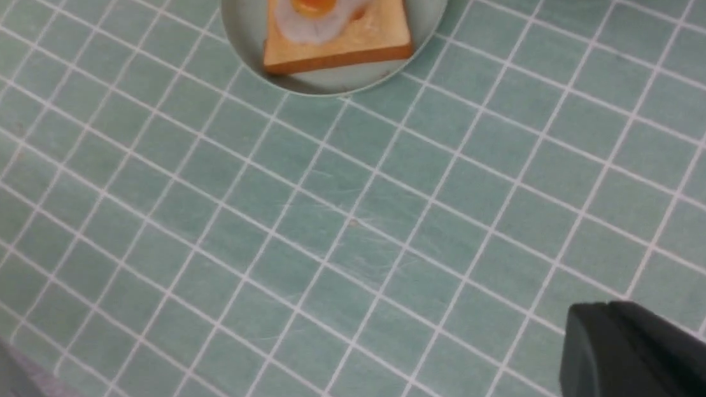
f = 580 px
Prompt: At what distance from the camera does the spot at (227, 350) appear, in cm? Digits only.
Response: 43.4

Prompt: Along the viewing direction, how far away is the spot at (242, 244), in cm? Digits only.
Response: 45.4

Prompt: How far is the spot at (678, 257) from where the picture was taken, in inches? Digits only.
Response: 14.9

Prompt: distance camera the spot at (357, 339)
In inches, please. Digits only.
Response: 16.3

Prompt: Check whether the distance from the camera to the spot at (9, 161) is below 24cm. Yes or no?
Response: no

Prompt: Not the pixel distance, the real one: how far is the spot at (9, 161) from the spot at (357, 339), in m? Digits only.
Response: 0.355

